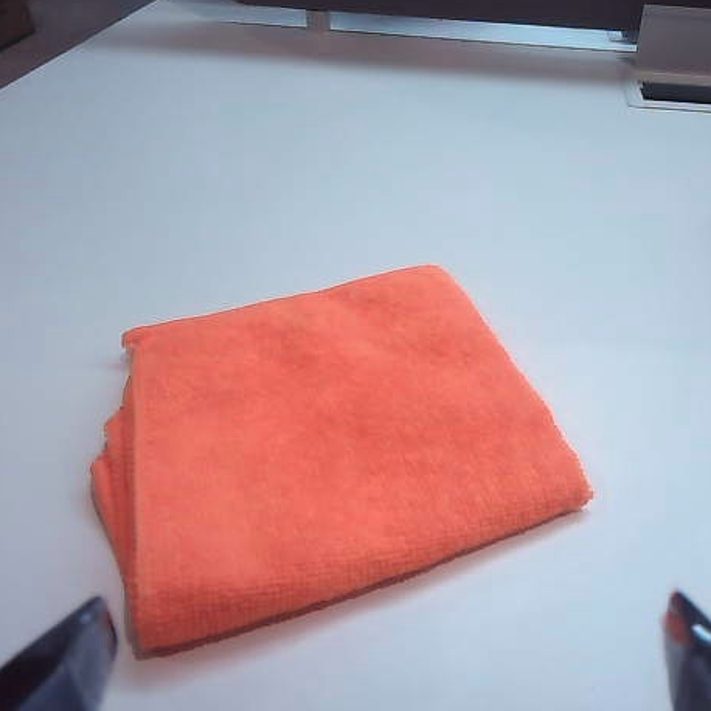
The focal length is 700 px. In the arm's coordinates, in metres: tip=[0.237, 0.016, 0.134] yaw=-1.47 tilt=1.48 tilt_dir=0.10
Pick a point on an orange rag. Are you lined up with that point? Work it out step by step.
Orange rag: pixel (332, 447)
Going straight down, the gripper lands: below the image
Error right in the image: about -0.035 m
Error up in the image: about 0.134 m
Image right, in the arm's axes = (cos(yaw), sin(yaw)) = (cos(-1.47), sin(-1.47)) = (0.101, -0.995)
Image up, in the arm's axes = (-sin(yaw), cos(yaw)) = (0.995, 0.101)
Move = error right * image right + error up * image up = -0.035 * (0.101, -0.995) + 0.134 * (0.995, 0.101) = (0.130, 0.048) m
New position = tip + move = (0.237, 0.016) + (0.130, 0.048) = (0.367, 0.064) m
Distance to move = sqrt(0.130^2 + 0.048^2) = 0.139 m
Lined up (within 0.02 m)? 0.139 >= 0.02, so no
